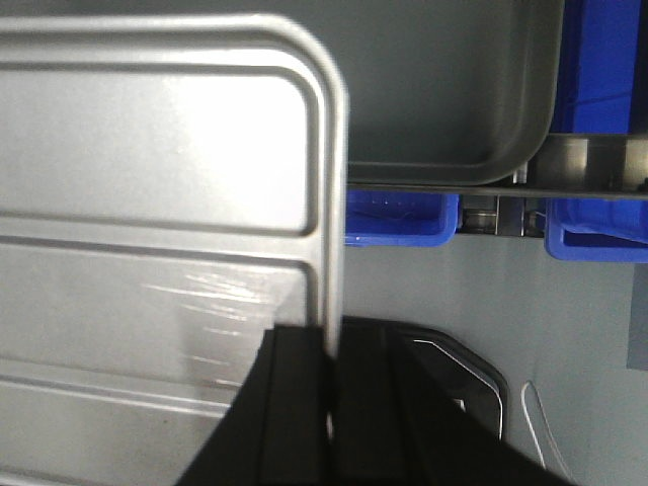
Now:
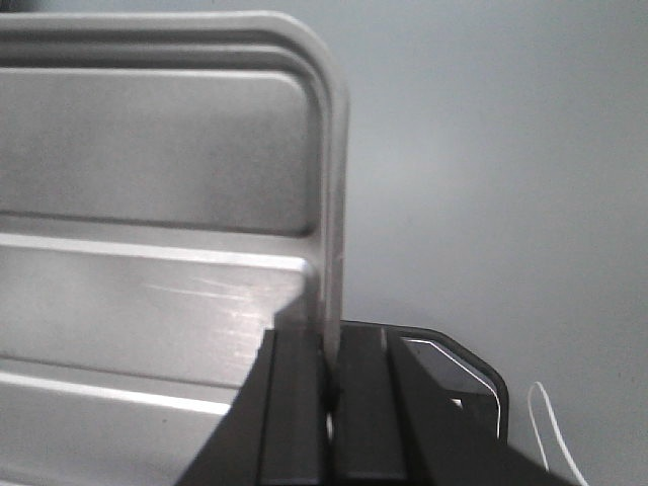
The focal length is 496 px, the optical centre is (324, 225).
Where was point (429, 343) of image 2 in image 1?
[431, 343]
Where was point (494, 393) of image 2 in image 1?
[496, 392]
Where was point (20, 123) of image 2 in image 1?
out of view
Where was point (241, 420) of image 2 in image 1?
on the gripper
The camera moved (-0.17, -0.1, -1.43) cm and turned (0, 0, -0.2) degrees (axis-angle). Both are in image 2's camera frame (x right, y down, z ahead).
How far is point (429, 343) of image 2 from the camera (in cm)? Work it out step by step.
Same point in image 1: (431, 343)
Lens distortion: small
Without the rotation = (431, 343) rotated by (0, 0, 0.2) degrees = (431, 343)
Shift in x = 431 - 429 = 2 px, too small to triangulate
Depth ≈ 77.4 cm
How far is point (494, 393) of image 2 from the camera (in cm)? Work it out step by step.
Same point in image 1: (496, 392)
Lens distortion: small
Without the rotation = (496, 392) rotated by (0, 0, 0.2) degrees = (495, 393)
Shift in x = 495 - 494 = 1 px, too small to triangulate
Depth ≈ 75.9 cm
